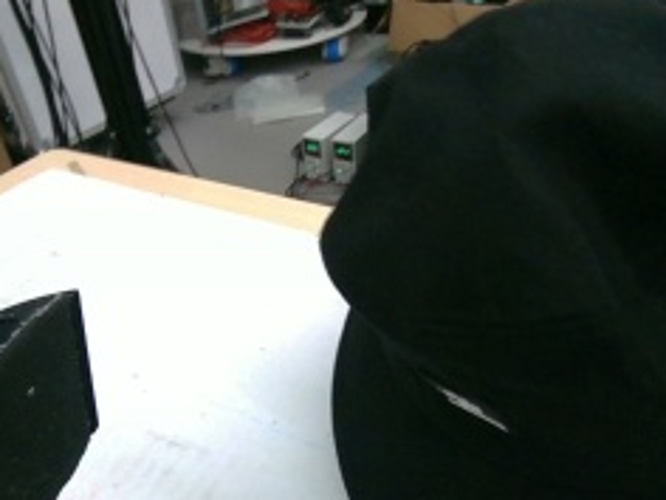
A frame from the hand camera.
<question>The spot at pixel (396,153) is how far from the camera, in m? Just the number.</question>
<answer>0.218</answer>
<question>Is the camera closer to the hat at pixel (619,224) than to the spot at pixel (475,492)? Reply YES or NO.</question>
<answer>YES</answer>
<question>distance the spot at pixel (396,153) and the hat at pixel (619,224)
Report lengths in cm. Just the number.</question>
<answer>7.6</answer>
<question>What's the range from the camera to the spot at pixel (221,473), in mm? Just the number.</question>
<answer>359</answer>
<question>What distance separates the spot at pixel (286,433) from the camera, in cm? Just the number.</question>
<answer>37.9</answer>
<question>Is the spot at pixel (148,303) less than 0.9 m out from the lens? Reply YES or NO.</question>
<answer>YES</answer>
